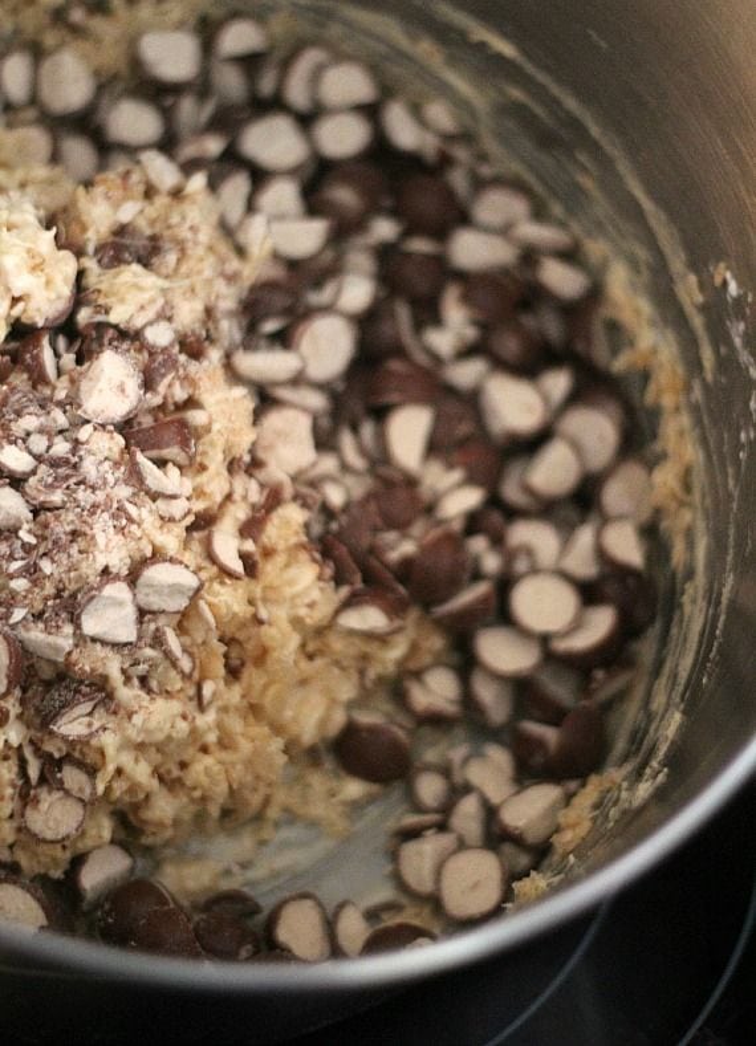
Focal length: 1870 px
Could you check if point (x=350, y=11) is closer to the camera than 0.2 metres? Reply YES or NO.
NO
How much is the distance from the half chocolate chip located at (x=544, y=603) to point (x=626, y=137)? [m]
Best guess: 0.079 metres.
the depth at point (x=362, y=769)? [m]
0.297 metres.
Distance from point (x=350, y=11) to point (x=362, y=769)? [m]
Somewhere around 0.134 metres.
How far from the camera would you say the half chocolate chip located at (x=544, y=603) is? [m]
Roughly 0.308 metres.
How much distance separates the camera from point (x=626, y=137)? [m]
It's 0.313 metres away.
